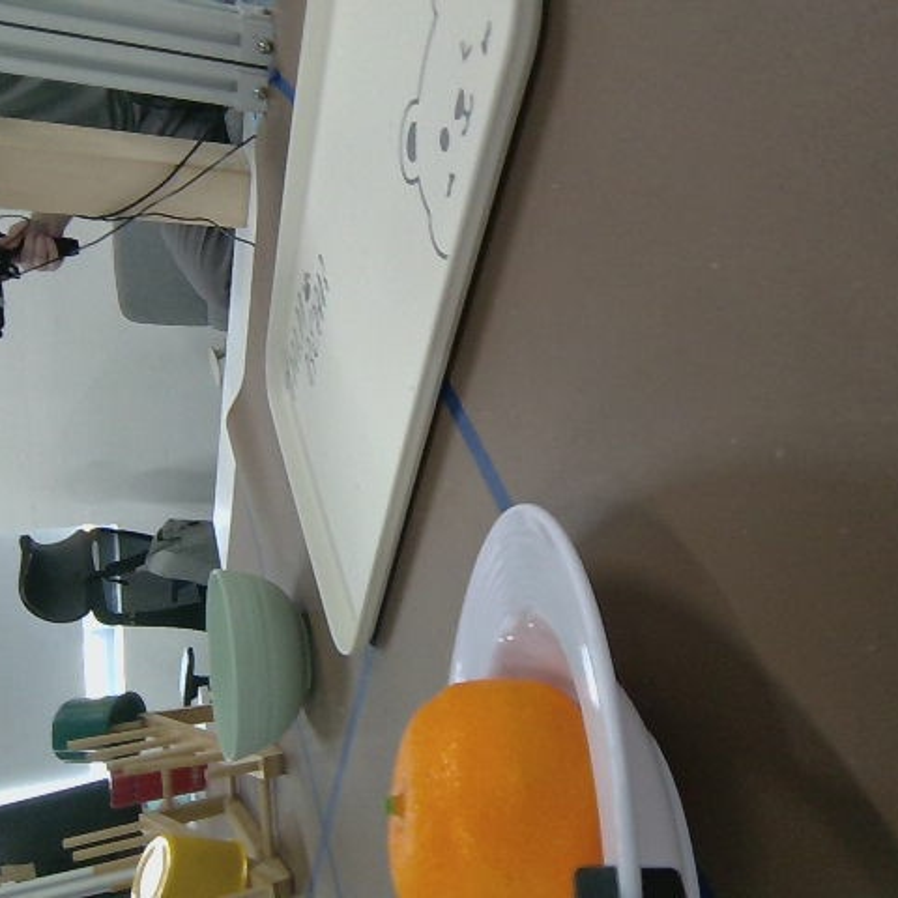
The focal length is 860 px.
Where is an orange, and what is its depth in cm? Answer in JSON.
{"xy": [491, 805], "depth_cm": 18.7}
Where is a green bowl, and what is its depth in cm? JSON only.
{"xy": [259, 637], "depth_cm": 57.8}
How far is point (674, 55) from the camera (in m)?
0.223
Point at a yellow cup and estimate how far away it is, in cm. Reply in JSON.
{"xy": [180, 865], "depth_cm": 70.2}
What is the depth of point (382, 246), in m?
0.432
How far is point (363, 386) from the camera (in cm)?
46.7
